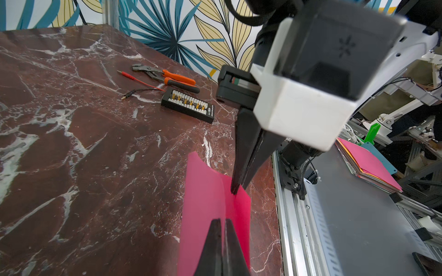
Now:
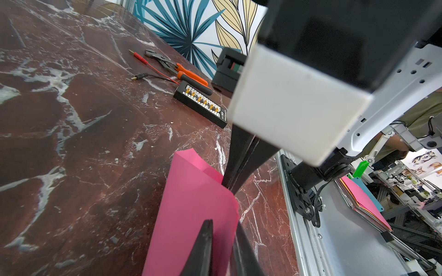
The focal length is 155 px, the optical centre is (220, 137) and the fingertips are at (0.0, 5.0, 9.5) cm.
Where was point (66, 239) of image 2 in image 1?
[85, 232]
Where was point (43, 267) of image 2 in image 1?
[73, 251]
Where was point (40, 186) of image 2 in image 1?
[63, 201]
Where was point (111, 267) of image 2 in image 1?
[116, 247]
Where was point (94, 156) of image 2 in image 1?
[97, 173]
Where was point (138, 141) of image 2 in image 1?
[131, 154]
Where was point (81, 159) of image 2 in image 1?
[88, 177]
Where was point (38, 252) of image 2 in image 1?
[69, 242]
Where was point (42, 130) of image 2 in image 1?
[58, 161]
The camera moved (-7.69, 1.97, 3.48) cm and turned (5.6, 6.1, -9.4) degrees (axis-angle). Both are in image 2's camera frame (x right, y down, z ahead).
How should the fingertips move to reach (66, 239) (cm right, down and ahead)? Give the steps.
Same point in image 1: (85, 232)
Lens distortion: small
Without the rotation = (85, 232) rotated by (-5.6, -6.1, 9.4) degrees = (24, 237)
Parallax in x = 24 − 66 = -42 px
Pixels from centre = 24 − 220 = -196 px
Depth = (focal length × move right − pixels from centre × move ahead) / parallax = (155 × (-7.69) − (-196) × 3.48) / (-42) = (-1191.95 − (-682.08)) / (-42) = -509.87 / (-42) = 12.1 cm
Right of the camera ≈ -12.1 cm
Down from the camera ≈ 7.5 cm
Offset = (right, down, depth) − fingertips = (-12.1, 7.5, 12.1) − (0.0, 5.0, 9.5) = (-12.1, 2.5, 2.6) cm
Between the fingers? no
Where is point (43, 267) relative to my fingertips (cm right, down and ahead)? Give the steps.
Same point in image 1: (73, 251)
Lens distortion: small
Without the rotation = (73, 251) rotated by (-5.6, -6.1, 9.4) degrees = (1, 260)
Parallax in x = 1 − 43 = -42 px
Pixels from centre = 1 − 220 = -219 px
Depth = (focal length × move right − pixels from centre × move ahead) / parallax = (155 × (-7.69) − (-219) × 3.48) / (-42) = (-1191.95 − (-762.12)) / (-42) = -429.83 / (-42) = 10.2 cm
Right of the camera ≈ -11.7 cm
Down from the camera ≈ 8.1 cm
Offset = (right, down, depth) − fingertips = (-11.7, 8.1, 10.2) − (0.0, 5.0, 9.5) = (-11.7, 3.1, 0.7) cm
Between the fingers? no
